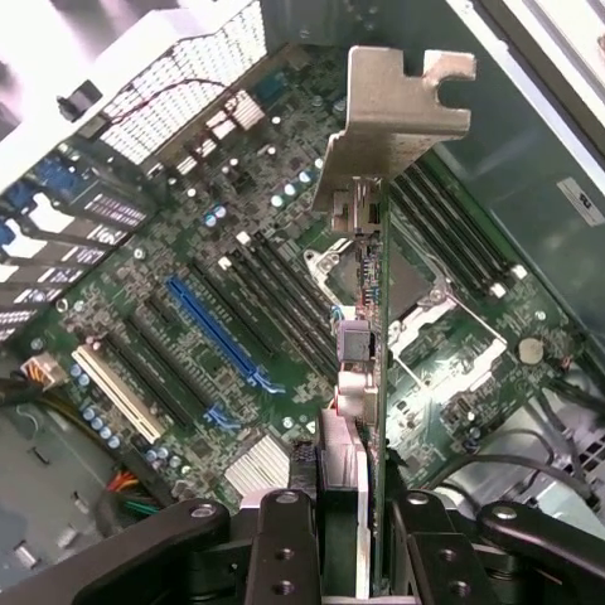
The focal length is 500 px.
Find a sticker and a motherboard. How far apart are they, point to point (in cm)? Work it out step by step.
Sticker: at (576, 195), depth ≈ 24.9 cm
Motherboard: at (192, 345), depth ≈ 36.4 cm
Gap in the image plane ≈ 23.8 cm
Depth gap = 36.4 − 24.9 = 11.5 cm
Total distance = √(gap in the image plane² + depth gap²) = √(23.8² + 11.5²) = 26.4 cm
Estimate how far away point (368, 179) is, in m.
0.13
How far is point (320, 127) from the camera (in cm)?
36.1
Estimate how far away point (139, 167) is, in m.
0.32
